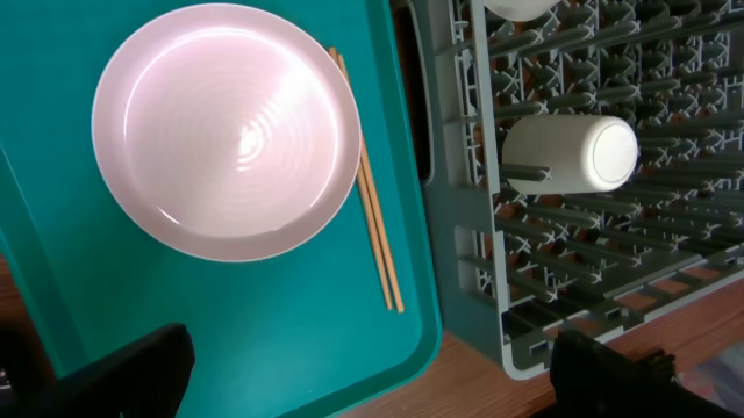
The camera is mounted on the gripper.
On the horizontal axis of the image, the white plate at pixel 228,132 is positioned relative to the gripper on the left.
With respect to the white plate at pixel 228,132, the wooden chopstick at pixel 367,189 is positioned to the right in the frame.
